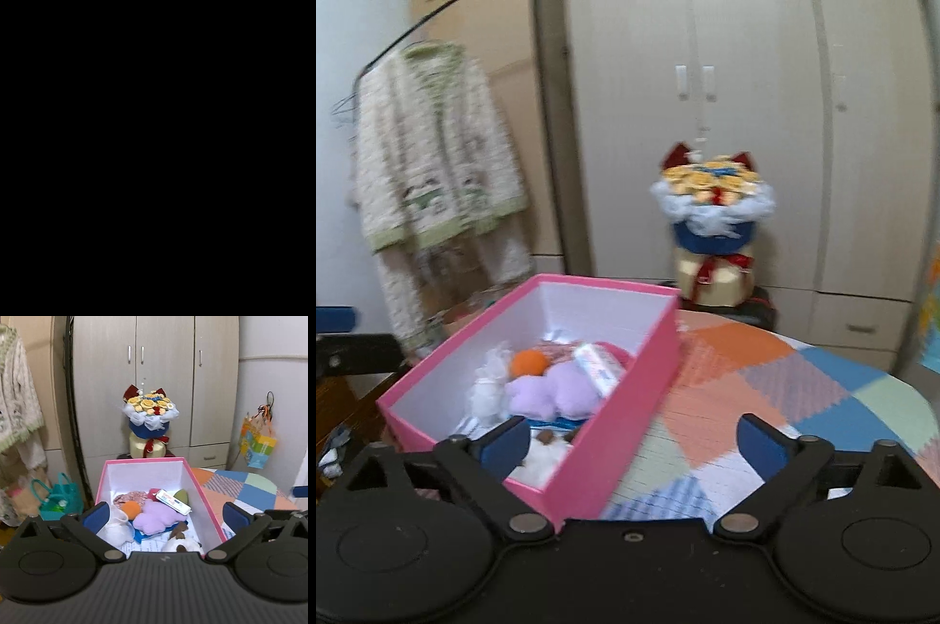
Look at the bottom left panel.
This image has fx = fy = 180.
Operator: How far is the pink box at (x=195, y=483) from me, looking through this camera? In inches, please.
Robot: About 15 inches.
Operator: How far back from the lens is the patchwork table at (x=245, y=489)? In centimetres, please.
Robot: About 52 centimetres from the camera.
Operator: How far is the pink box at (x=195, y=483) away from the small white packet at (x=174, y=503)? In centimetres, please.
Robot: 6 centimetres
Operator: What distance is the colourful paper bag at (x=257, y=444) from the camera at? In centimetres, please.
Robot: The colourful paper bag at (x=257, y=444) sits about 79 centimetres away.
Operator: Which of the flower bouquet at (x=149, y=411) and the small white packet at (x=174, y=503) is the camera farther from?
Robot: The flower bouquet, by depth.
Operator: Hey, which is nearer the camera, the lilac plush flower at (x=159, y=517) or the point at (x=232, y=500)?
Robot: I'd say the lilac plush flower at (x=159, y=517).
